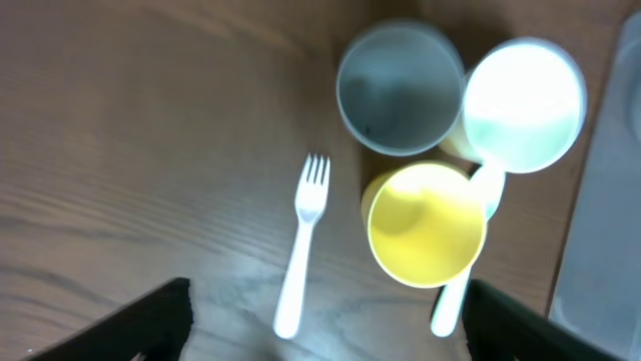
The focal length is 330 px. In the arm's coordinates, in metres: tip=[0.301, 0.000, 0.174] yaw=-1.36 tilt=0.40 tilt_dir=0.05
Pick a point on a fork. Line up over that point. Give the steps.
Fork: pixel (310, 201)
Going straight down, the gripper lands at: (307, 208)
Gap right in the picture: about 0.003 m
Gap up in the picture: about 0.005 m
Picture right, in the arm's axes = (cos(yaw), sin(yaw)) = (cos(-1.36), sin(-1.36)) = (0.209, -0.978)
Picture up, in the arm's axes = (-sin(yaw), cos(yaw)) = (0.978, 0.209)
Move = gap right * picture right + gap up * picture up = 0.003 * (0.209, -0.978) + 0.005 * (0.978, 0.209) = (0.006, -0.002) m
Target = tip + move = (0.301, 0.000) + (0.006, -0.002) = (0.307, -0.002) m
Distance to move = sqrt(0.006^2 + (-0.002)^2) = 0.006 m
Already lined up (within 0.02 m)? 0.006 < 0.02, so yes
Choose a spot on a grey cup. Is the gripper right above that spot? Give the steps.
Grey cup: pixel (399, 81)
Going straight down, the gripper lands at: (307, 208)
Gap right in the picture: about 0.071 m
Gap up in the picture: about 0.103 m
Picture right, in the arm's axes = (cos(yaw), sin(yaw)) = (cos(-1.36), sin(-1.36)) = (0.209, -0.978)
Picture up, in the arm's axes = (-sin(yaw), cos(yaw)) = (0.978, 0.209)
Move = gap right * picture right + gap up * picture up = 0.071 * (0.209, -0.978) + 0.103 * (0.978, 0.209) = (0.116, -0.048) m
Target = tip + move = (0.301, 0.000) + (0.116, -0.048) = (0.417, -0.048) m
Distance to move = sqrt(0.116^2 + (-0.048)^2) = 0.126 m
Lined up (within 0.02 m)? 0.126 >= 0.02, so no
